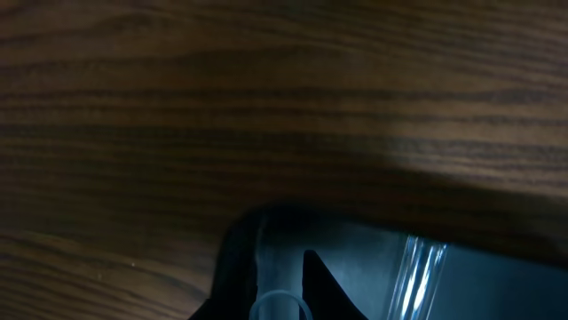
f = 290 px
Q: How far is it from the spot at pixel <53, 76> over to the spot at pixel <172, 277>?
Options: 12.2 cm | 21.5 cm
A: 12.2 cm
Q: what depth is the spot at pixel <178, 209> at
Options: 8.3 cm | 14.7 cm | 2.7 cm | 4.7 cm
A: 14.7 cm
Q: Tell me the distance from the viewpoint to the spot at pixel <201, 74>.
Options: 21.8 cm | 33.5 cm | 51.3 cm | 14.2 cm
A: 14.2 cm
